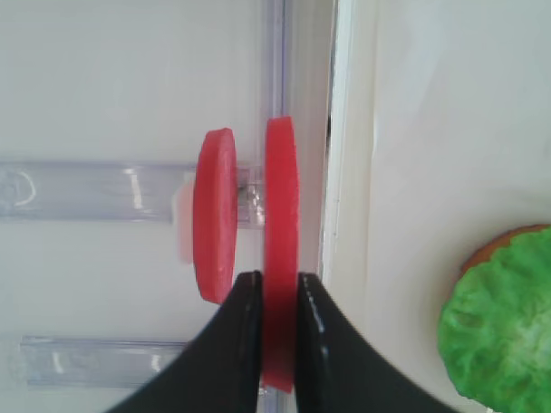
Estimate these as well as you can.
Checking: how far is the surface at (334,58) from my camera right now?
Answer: About 0.221 m.
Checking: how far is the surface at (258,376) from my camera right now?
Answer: About 0.103 m.
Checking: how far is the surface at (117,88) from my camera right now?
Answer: About 0.232 m.
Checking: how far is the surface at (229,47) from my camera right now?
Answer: About 0.222 m.
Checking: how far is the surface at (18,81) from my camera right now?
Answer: About 0.232 m.
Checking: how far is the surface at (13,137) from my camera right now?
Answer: About 0.243 m.
